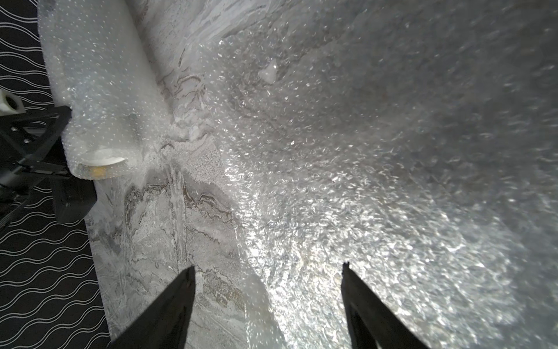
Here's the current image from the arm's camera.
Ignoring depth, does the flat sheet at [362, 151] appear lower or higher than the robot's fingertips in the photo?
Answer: Higher
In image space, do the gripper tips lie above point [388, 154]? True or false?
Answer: False
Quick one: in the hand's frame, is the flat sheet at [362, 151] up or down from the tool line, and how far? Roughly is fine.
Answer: 4 cm up
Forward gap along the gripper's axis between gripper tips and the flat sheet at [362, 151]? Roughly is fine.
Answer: 7 cm
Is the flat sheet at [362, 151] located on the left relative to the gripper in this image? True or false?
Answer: False
